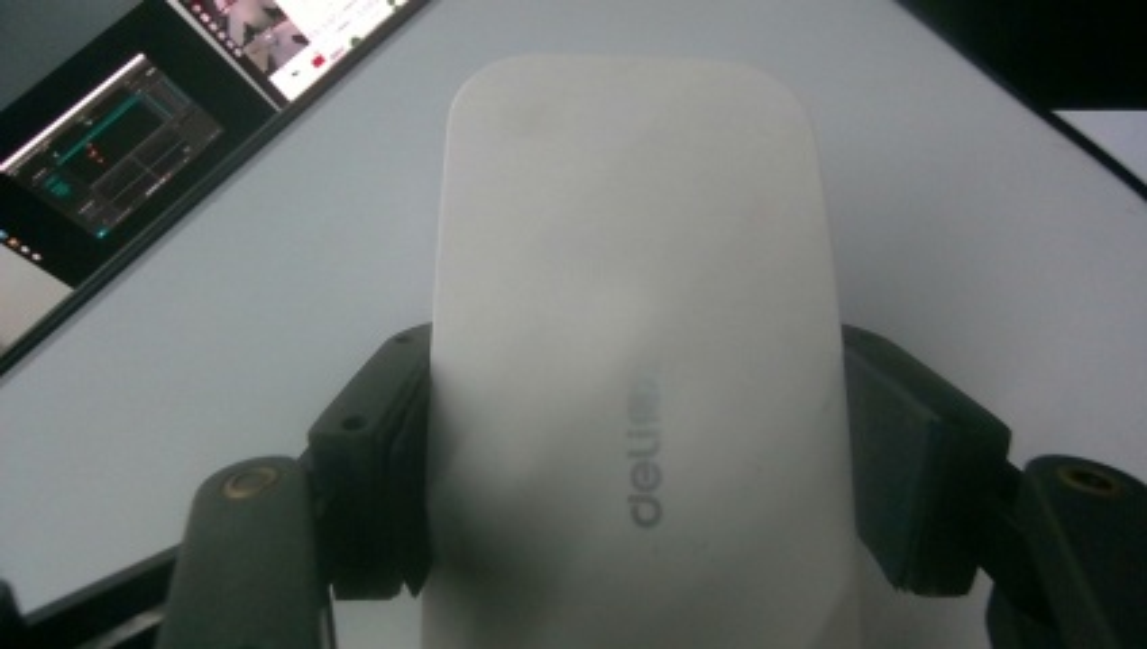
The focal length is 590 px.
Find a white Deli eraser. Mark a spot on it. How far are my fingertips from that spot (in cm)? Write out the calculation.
Where the fingertips would meet: pixel (627, 358), depth ≈ 11.2 cm
White Deli eraser: pixel (639, 496), depth ≈ 8.2 cm
Forward = object depth − fingertip depth = 8.2 − 11.2 = -3.0 cm
Right of the fingertips ≈ -0.1 cm
Down from the fingertips ≈ 1.7 cm
Total distance = √(forward² + right² + down²) = √((-3.0)² + (-0.1)² + 1.7²) = 3.4 cm
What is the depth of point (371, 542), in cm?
7.2
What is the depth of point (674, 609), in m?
0.079
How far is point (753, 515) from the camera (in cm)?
8.2
